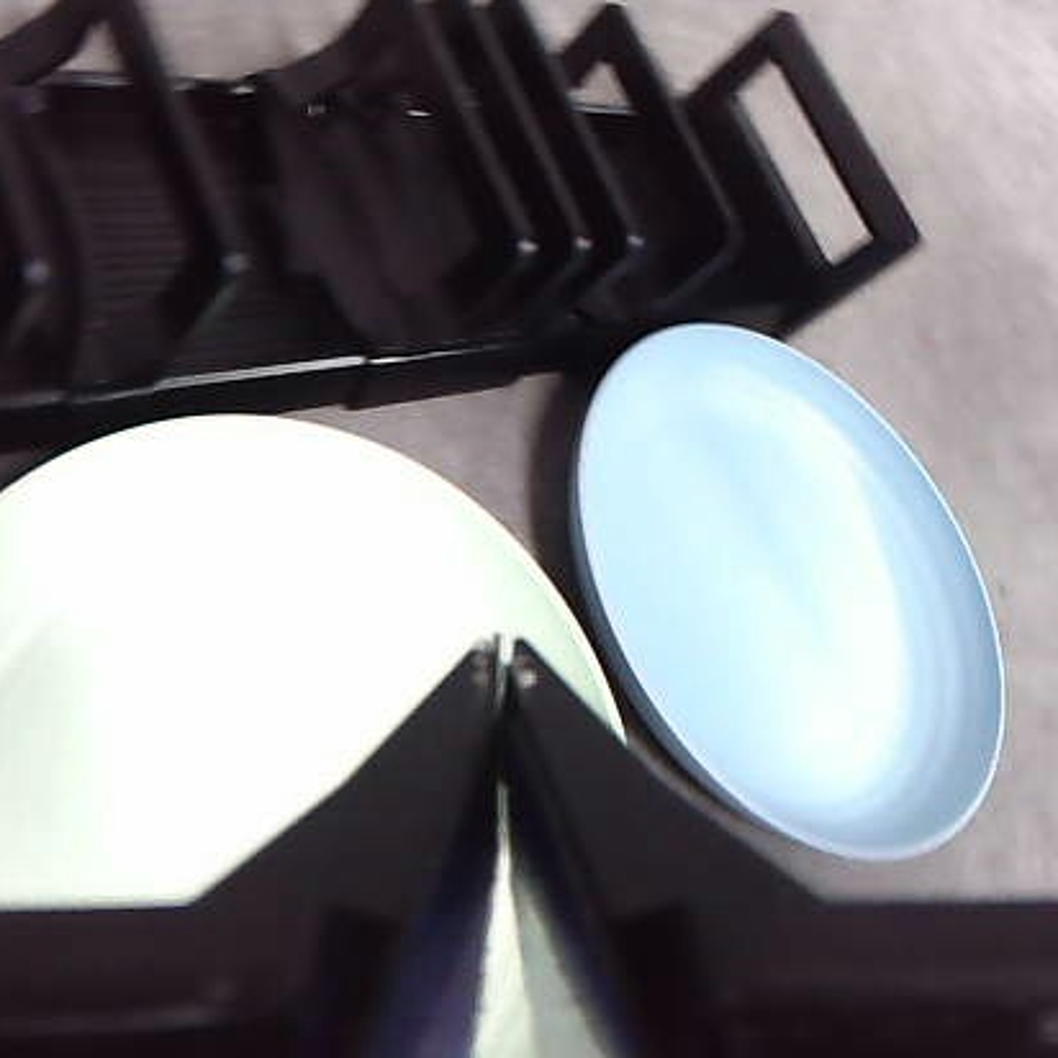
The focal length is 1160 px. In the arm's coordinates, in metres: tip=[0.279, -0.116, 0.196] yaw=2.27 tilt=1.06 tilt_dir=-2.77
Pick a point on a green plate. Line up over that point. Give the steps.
Green plate: pixel (178, 648)
Where the gripper would land: (84, 1009)
Error right in the picture ≈ 0.005 m
Error up in the picture ≈ 0.085 m
Picture right, in the arm's axes = (cos(yaw), sin(yaw)) = (cos(2.27), sin(2.27)) = (-0.644, 0.765)
Picture up, in the arm's axes = (-sin(yaw), cos(yaw)) = (-0.765, -0.644)
Move = error right · picture right + error up · picture up = 0.005 · (-0.644, 0.765) + 0.085 · (-0.765, -0.644) = (-0.068, -0.051) m
Target = tip + move = (0.279, -0.116) + (-0.068, -0.051) = (0.211, -0.167) m
Distance to move = √((-0.068)² + (-0.051)²) = 0.085 m
Lined up before the move (within 0.02 m)? 0.085 ≥ 0.02, so no
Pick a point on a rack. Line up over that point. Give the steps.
Rack: pixel (255, 211)
Where the gripper would land: (84, 1009)
Error right in the picture ≈ 0.003 m
Error up in the picture ≈ 0.234 m
Picture right, in the arm's axes = (cos(yaw), sin(yaw)) = (cos(2.27), sin(2.27)) = (-0.644, 0.765)
Picture up, in the arm's axes = (-sin(yaw), cos(yaw)) = (-0.765, -0.644)
Move = error right · picture right + error up · picture up = 0.003 · (-0.644, 0.765) + 0.234 · (-0.765, -0.644) = (-0.181, -0.148) m
Target = tip + move = (0.279, -0.116) + (-0.181, -0.148) = (0.098, -0.264) m
Distance to move = √((-0.181)² + (-0.148)²) = 0.234 m
Lined up before the move (within 0.02 m)? 0.234 ≥ 0.02, so no
